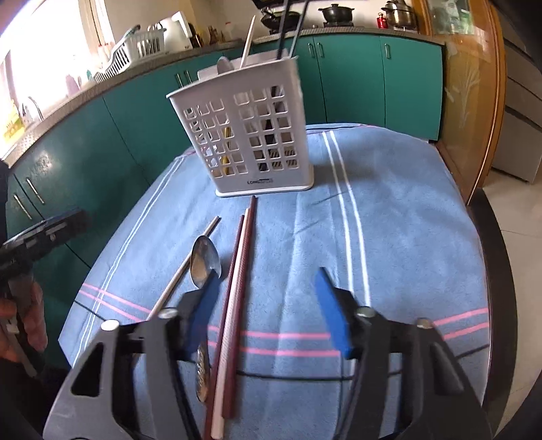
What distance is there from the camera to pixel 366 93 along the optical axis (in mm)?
1069

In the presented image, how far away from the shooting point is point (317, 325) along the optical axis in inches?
5.74

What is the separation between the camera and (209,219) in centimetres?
26.5

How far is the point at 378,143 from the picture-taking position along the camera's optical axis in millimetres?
280

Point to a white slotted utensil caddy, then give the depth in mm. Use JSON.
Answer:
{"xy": [252, 135], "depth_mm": 213}

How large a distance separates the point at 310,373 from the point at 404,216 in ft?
0.586

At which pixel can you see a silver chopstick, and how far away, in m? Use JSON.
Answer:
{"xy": [184, 267], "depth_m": 0.215}

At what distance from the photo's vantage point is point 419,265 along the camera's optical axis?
0.496 ft

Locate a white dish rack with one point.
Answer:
(132,50)

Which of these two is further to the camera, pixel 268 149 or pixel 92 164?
pixel 92 164

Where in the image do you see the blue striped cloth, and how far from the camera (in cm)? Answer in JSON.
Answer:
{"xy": [389, 216], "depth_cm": 19.6}

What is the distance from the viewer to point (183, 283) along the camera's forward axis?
0.203 metres

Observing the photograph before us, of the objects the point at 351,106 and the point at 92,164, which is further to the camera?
the point at 351,106

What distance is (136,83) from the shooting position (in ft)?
1.668

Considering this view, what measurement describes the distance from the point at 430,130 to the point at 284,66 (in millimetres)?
1499

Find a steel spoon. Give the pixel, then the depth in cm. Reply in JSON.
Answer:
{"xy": [205, 259], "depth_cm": 19.8}

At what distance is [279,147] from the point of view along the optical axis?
21.9cm

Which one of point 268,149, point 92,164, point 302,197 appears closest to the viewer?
point 268,149

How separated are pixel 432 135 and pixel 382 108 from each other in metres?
0.428

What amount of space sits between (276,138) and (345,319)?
7.55 inches

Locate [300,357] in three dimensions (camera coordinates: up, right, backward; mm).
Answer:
(-103, 24, -130)

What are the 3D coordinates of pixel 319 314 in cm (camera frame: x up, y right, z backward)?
(-7.5, 4.1, -15.1)
